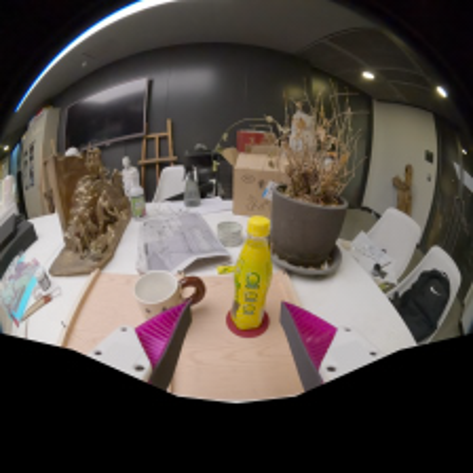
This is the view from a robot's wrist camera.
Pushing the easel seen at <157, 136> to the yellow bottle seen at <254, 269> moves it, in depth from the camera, closer
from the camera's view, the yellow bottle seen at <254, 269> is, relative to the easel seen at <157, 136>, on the right.
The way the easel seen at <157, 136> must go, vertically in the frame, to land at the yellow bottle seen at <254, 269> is down.
